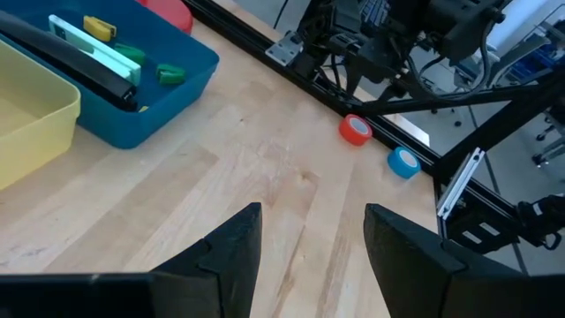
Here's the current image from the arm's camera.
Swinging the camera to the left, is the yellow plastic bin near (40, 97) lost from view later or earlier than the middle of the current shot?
later
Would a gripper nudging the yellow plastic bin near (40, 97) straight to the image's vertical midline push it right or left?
right
